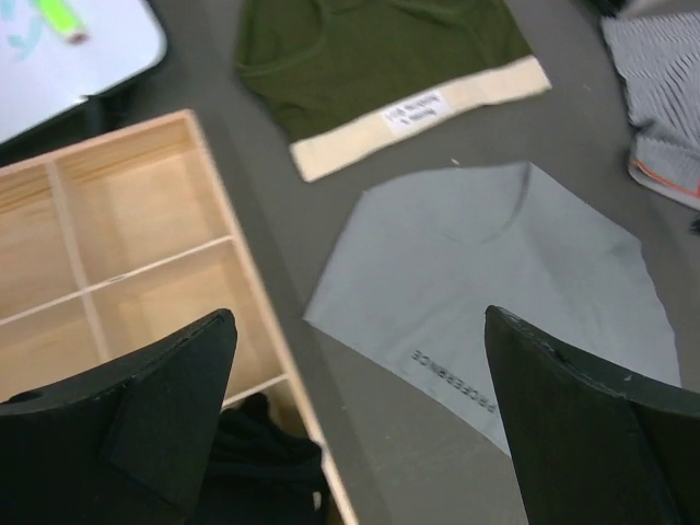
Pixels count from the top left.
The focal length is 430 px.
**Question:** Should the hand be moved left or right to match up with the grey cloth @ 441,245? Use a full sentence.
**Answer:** The side of the gripper that the grey cloth @ 441,245 is on is the right.

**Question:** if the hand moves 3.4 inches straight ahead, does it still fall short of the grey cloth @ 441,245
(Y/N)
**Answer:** Y

